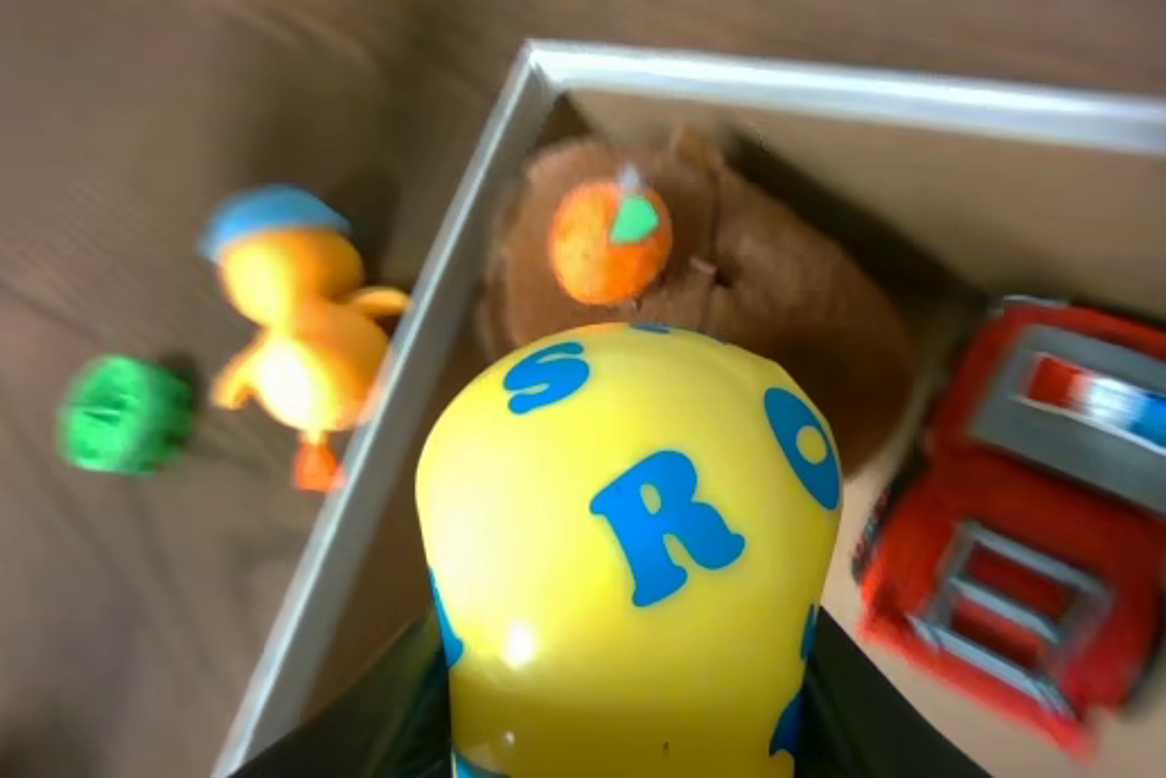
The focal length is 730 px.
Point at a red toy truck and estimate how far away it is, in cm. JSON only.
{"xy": [1054, 497], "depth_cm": 15.4}
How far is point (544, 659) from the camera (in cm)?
6.6
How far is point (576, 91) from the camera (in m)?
0.178
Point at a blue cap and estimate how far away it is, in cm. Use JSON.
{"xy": [271, 206], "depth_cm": 28.2}
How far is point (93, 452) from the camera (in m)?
0.313
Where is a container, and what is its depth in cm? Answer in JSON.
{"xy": [1149, 204], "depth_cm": 14.1}
